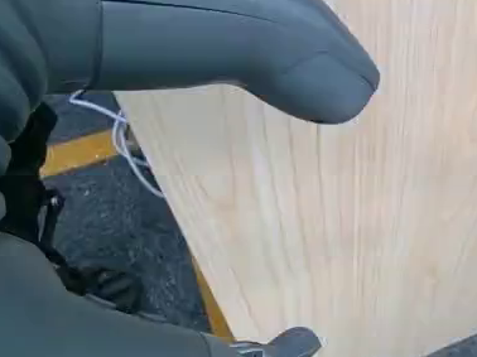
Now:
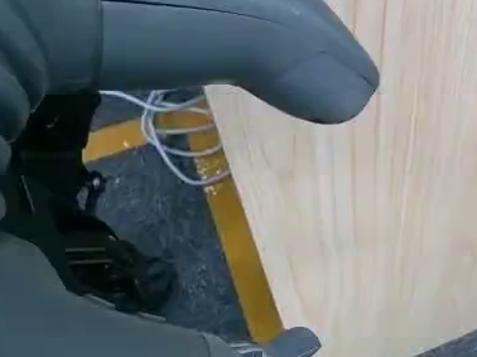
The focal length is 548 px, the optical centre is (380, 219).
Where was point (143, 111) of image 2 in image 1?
[114, 123]
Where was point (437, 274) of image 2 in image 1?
[399, 293]
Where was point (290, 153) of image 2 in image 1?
[233, 178]
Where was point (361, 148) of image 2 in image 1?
[307, 172]
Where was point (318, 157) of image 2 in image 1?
[263, 181]
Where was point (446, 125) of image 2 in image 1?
[395, 150]
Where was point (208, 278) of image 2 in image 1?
[177, 292]
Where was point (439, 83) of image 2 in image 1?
[384, 109]
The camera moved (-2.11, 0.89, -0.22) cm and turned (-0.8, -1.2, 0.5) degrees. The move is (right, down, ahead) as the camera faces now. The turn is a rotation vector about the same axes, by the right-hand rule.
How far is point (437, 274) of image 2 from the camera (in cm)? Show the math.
Match in image 1: (399, 293)
Lens distortion: small
Without the rotation = (399, 293) rotated by (0.8, 1.2, -0.5) degrees = (411, 285)
Parallax in x = 411 - 437 = -26 px
Pixels from centre = 411 - 380 = 31 px
Depth = (focal length * move right - pixels from centre * move ahead) / parallax = (548 * (-2.11) - 31 * (-0.22)) / (-26) = (-1156.28 - (-6.82)) / (-26) = -1149.46 / (-26) = 44.2 cm
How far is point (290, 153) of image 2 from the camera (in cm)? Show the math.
Match in image 1: (233, 178)
Lens distortion: small
Without the rotation = (233, 178) rotated by (0.8, 1.2, -0.5) degrees = (245, 172)
Parallax in x = 245 - 290 = -45 px
Pixels from centre = 245 - 380 = -135 px
Depth = (focal length * move right - pixels from centre * move ahead) / parallax = (548 * (-2.11) - (-135) * (-0.22)) / (-45) = (-1156.28 - 29.7) / (-45) = -1185.98 / (-45) = 26.4 cm
